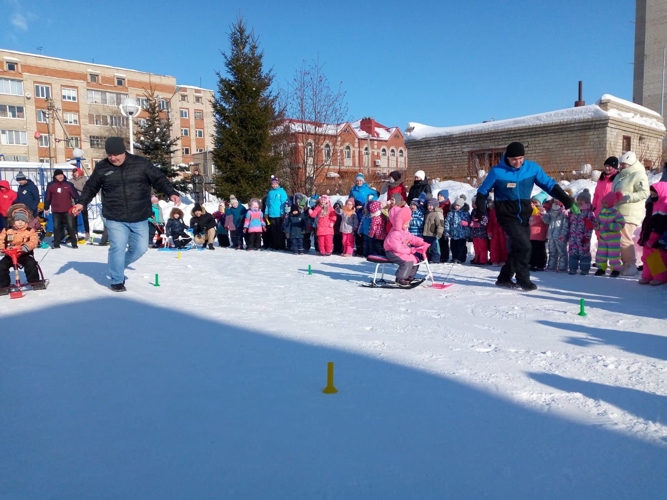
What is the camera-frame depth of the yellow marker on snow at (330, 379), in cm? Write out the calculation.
Edges: (330, 361), (330, 394)
Real size parallel to the image plane ≈ 23.4 cm
Size in pixels = 394 - 361 = 33 px
Focal length ≈ 480 px
Depth = focal length · real size / size in pixels = 480 · 23.4 / 33 = 340.4 cm
